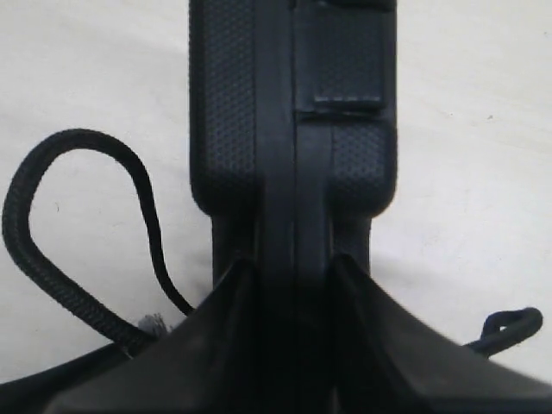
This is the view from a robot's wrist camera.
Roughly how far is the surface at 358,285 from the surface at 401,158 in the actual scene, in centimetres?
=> I get 25.6 cm.
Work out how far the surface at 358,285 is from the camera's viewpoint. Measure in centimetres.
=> Approximately 9.6 cm.
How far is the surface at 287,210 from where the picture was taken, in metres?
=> Its depth is about 0.112 m.
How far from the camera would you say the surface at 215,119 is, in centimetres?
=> 11.4 cm, roughly.
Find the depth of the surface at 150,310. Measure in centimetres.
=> 31.3 cm.
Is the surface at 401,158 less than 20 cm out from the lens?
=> no
